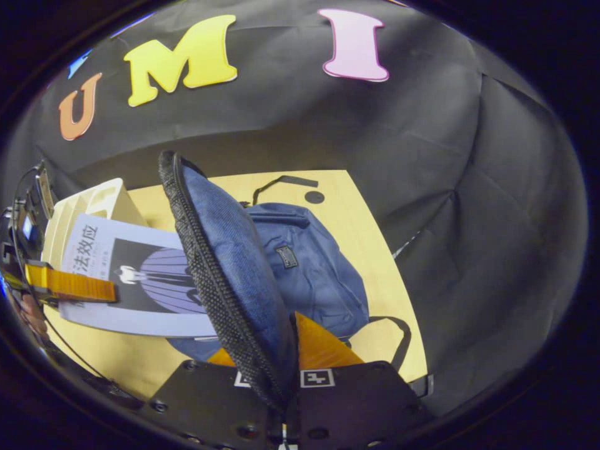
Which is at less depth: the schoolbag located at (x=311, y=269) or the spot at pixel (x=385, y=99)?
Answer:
schoolbag located at (x=311, y=269)
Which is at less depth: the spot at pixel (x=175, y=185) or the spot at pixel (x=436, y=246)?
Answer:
spot at pixel (x=175, y=185)
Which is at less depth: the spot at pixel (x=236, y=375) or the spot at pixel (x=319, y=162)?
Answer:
spot at pixel (x=236, y=375)
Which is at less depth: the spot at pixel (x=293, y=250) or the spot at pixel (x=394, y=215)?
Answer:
spot at pixel (x=293, y=250)
